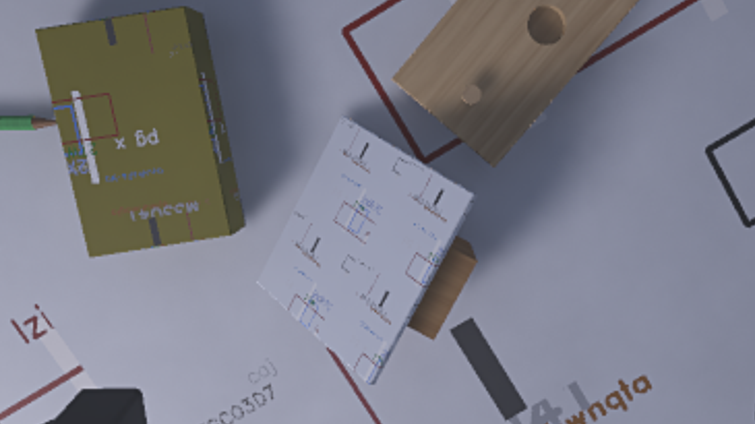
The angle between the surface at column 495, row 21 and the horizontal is 0 degrees.
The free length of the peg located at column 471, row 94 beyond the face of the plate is 0.6 cm.
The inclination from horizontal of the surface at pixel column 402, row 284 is 41 degrees.
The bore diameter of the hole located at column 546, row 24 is 2.0 cm.
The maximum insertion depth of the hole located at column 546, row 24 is 0.8 cm.
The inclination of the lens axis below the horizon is 81 degrees.
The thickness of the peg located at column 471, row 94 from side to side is 0.9 cm.
